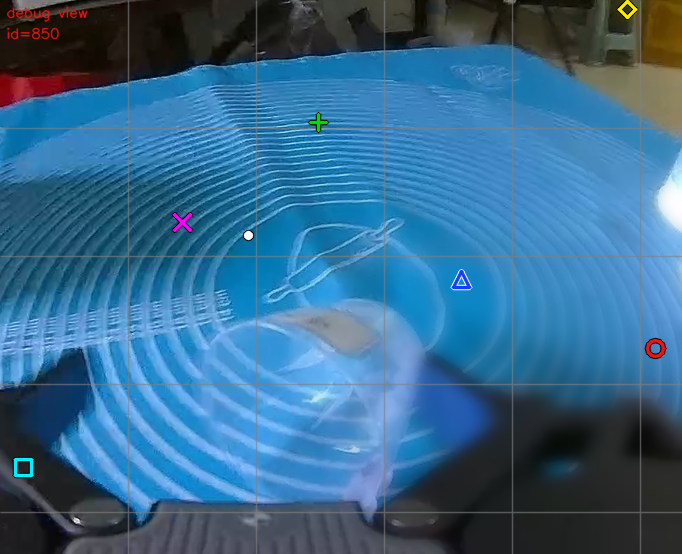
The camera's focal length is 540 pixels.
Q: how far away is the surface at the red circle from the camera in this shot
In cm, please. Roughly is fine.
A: Approximately 21 cm.
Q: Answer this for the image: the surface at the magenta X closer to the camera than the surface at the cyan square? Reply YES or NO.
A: NO
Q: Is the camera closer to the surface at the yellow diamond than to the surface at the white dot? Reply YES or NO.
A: NO
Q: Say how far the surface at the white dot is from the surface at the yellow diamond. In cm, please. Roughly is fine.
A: Around 254 cm.
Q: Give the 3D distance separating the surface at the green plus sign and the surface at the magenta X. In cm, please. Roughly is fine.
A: 15 cm or so.
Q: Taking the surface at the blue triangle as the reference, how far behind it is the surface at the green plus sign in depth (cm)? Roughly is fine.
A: Close to 13 cm.
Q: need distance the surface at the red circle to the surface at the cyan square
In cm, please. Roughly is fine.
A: Around 24 cm.
